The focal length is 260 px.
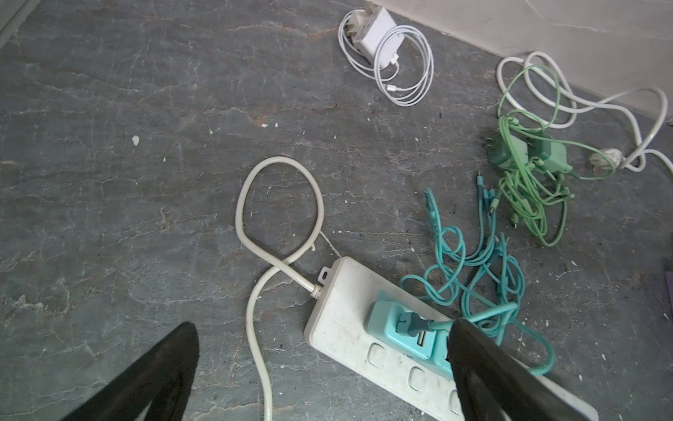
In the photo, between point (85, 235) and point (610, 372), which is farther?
point (610, 372)

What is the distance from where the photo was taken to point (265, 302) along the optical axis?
0.809 feet

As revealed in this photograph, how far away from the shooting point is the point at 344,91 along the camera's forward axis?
13.50 inches

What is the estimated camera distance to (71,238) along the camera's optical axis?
0.698ft

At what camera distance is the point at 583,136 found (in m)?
0.47

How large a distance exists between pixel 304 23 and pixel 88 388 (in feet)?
1.43

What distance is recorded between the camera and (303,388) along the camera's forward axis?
23.8 cm

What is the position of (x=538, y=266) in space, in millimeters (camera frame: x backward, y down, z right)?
(-357, 67, 264)

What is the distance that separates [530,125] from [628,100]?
0.31 metres

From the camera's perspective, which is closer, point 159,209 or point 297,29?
point 159,209

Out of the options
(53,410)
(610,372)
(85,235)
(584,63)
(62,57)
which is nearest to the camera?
(53,410)

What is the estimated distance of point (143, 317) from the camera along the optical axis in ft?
0.71

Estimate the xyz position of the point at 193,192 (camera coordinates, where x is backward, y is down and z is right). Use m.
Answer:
(-0.252, -0.018, -0.144)

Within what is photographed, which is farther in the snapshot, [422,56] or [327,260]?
[422,56]

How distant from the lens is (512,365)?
0.07m

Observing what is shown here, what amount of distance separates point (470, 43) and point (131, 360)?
63.8 cm

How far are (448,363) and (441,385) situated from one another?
0.06 metres

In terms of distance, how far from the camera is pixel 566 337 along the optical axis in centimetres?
33.8

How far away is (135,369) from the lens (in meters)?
0.07

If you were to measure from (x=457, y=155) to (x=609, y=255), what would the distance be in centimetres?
26.8

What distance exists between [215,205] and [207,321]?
3.92 inches

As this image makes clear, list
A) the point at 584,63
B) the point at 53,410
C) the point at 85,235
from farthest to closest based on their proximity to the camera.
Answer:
the point at 584,63
the point at 85,235
the point at 53,410

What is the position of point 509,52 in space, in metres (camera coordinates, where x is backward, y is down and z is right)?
(-0.486, -0.281, 0.327)
